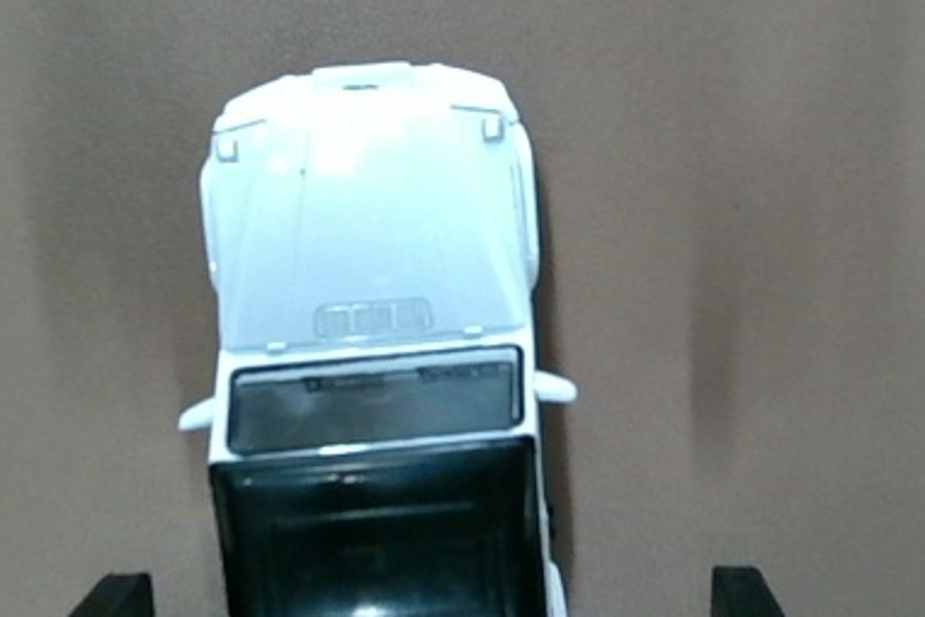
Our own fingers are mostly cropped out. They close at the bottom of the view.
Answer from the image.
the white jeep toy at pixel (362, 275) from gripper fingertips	0.062 m
